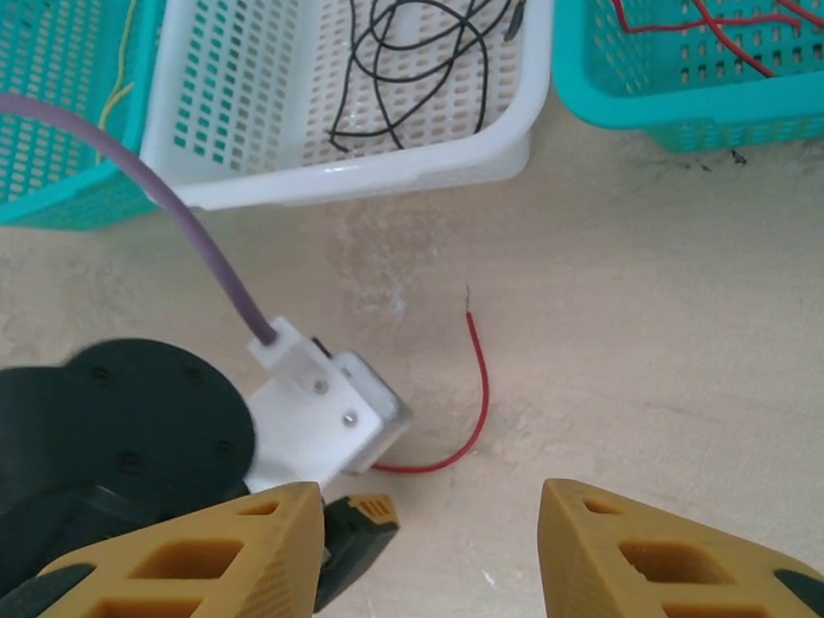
The correct sideways move for the gripper to avoid the white basket at column 254, row 48 is to the right.
The teal basket at column 699, row 95 is placed, relative to the white basket at column 254, row 48, to the right in this shot.
the teal basket at column 699, row 95 is the destination; in depth from the camera, the white basket at column 254, row 48 goes closer
